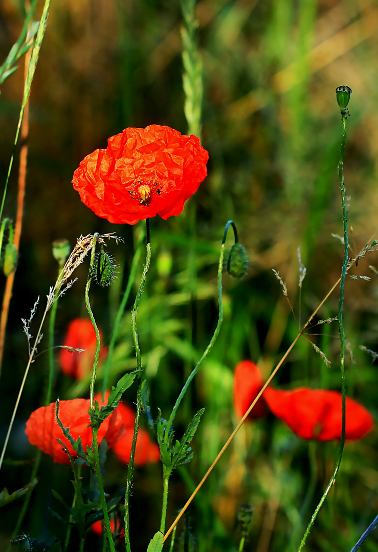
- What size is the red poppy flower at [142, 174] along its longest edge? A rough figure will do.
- 67 millimeters
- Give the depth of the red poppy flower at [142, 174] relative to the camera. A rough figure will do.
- 400 millimeters
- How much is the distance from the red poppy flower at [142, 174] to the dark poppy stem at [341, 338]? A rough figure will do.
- 129 millimeters
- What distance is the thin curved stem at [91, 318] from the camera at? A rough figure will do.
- 360 millimeters
